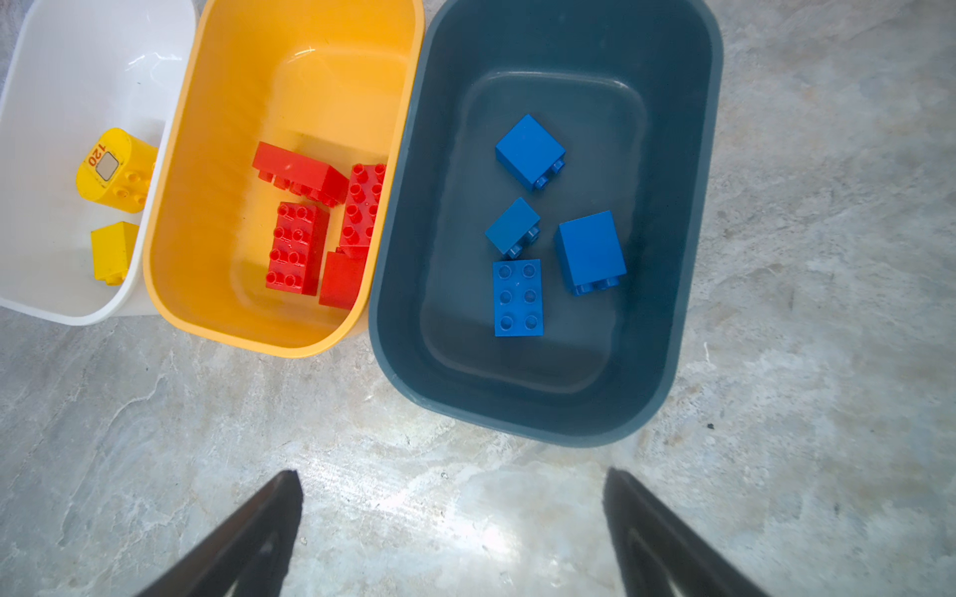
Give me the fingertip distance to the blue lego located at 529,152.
About 8.2 inches.
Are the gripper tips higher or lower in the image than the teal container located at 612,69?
The gripper tips are lower in the image.
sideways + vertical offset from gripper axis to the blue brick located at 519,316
It's 1.8 inches right and 0.9 inches down in the gripper's frame.
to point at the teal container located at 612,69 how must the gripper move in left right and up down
4.5 inches right and 4.6 inches up, roughly.
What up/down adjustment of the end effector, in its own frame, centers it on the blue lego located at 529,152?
The up/down offset of the blue lego located at 529,152 from the tool axis, in the gripper frame, is 2.7 inches up.
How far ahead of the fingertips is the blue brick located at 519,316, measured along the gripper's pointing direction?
5.2 inches along the approach axis.
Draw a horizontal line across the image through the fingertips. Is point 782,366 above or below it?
Point 782,366 appears above the fingertips in the image.
